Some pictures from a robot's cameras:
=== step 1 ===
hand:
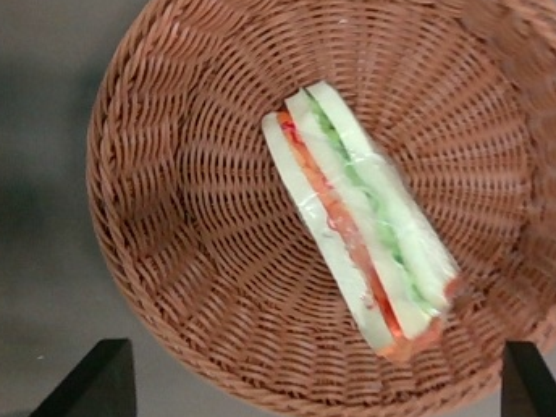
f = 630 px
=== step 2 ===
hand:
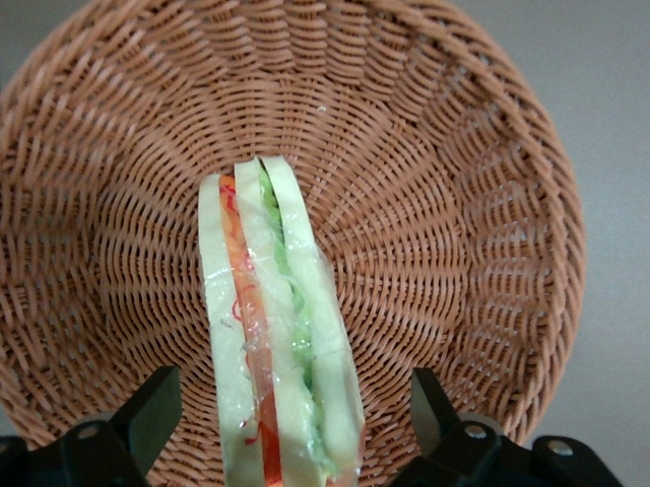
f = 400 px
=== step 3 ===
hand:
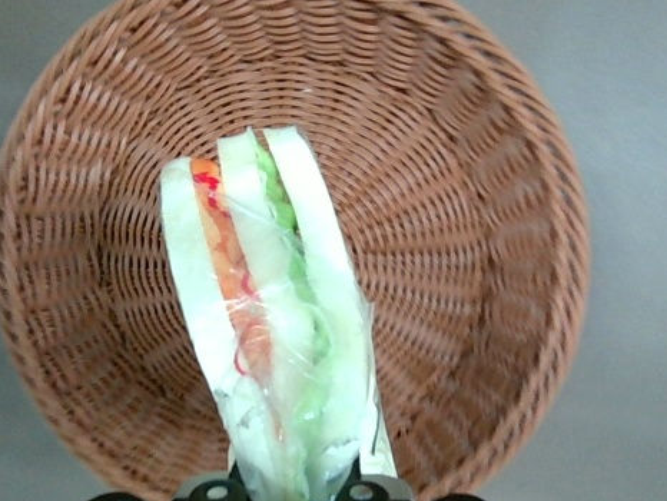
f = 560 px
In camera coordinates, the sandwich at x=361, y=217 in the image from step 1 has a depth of 30.7 centimetres.
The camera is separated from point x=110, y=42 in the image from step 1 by 39.0 centimetres.
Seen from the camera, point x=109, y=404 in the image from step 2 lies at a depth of 22.1 centimetres.
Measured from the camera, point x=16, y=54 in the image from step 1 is 40.2 centimetres away.
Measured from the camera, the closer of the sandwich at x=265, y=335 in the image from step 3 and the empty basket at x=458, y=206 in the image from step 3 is the sandwich.
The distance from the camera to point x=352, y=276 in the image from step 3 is 16.1 centimetres.
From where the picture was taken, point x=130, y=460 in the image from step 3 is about 29.6 centimetres away.
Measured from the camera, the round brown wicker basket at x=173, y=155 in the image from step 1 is 39.6 centimetres away.
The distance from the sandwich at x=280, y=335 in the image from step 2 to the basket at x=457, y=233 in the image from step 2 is 12.6 centimetres.
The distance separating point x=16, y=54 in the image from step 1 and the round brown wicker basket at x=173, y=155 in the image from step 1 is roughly 11.4 centimetres.
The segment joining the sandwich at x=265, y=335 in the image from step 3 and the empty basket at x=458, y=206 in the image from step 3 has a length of 17.9 centimetres.
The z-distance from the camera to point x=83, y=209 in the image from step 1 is 43.1 centimetres.
